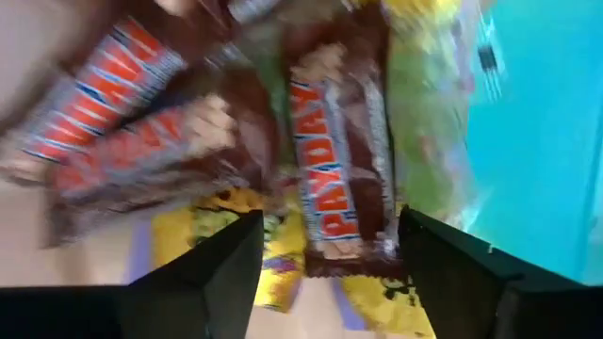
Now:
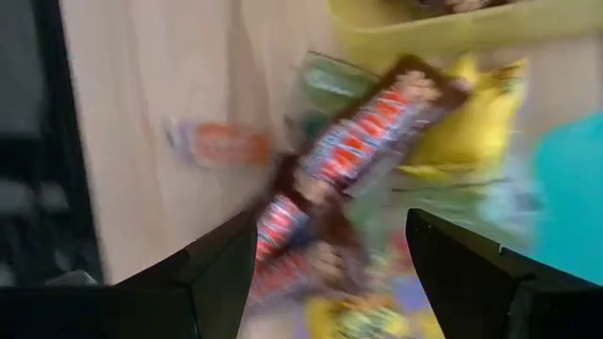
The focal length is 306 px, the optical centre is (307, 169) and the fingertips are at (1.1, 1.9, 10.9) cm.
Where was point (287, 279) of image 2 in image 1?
[151, 149]
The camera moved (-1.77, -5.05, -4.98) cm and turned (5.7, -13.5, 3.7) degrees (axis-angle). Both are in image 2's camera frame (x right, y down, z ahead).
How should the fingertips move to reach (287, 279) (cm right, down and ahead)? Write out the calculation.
Same point in image 1: (151, 149)
Lens distortion: small
Corrected for the turn = (151, 149) rotated by (-5.7, 13.5, -3.7) degrees = (234, 187)
Disparity in y = 187 − 279 = -92 px
Pixels from centre = 187 − 169 = 18 px
Depth = (focal length × move down − pixels from centre × move ahead) ÷ disparity = (306 × (-5.05) − 18 × (-4.98)) ÷ (-92) = (-1545.3 − (-89.64)) ÷ (-92) = -1455.66 ÷ (-92) = 15.8 cm
Right of the camera = (x − centre x) × depth ÷ focal length = (287 − 307) × 15.8 ÷ 306 = -1.0 cm
Down from the camera = (y − centre y) × depth ÷ focal length = (279 − 169) × 15.8 ÷ 306 = 5.7 cm
From the fingertips = (right, down, depth) − fingertips = (-1.0, 5.7, 15.8) − (1.1, 1.9, 10.9) = (-2.1, 3.8, 4.9) cm
Between the fingers? no
